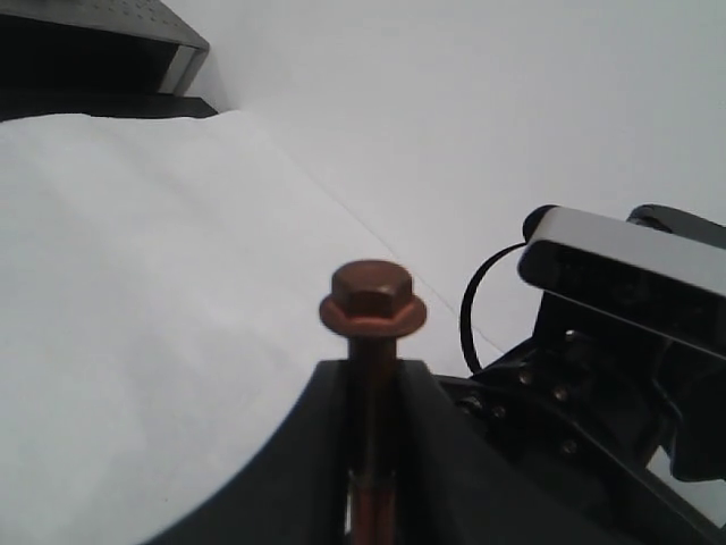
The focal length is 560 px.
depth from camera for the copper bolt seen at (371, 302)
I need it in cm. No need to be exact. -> 10 centimetres
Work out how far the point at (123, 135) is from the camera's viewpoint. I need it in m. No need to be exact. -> 0.54 metres
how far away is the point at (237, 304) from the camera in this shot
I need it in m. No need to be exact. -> 0.46 metres
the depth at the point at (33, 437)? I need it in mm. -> 275 millimetres
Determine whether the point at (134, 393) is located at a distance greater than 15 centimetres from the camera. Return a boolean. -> true
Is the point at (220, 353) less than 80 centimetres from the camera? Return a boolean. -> true
